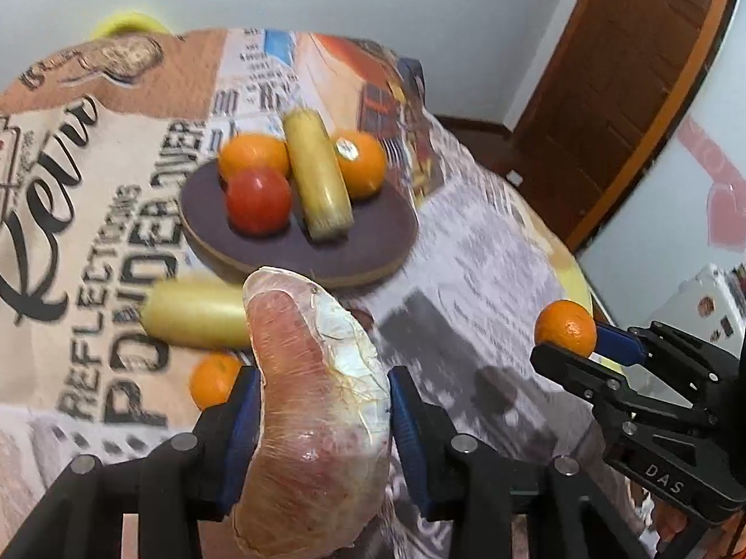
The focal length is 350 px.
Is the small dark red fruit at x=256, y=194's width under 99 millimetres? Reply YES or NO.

YES

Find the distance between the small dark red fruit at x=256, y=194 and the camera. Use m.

0.230

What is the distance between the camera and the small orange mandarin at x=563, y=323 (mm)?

148

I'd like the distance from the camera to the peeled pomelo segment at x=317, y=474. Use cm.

9.2

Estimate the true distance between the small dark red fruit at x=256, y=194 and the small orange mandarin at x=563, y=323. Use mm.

201

